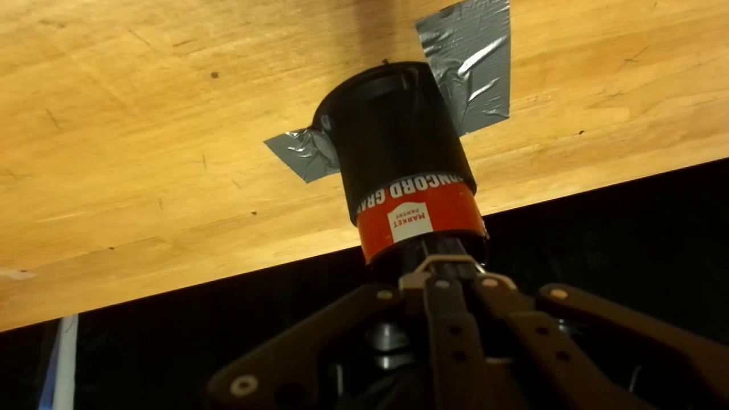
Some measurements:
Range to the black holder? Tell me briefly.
About 0.237 metres.
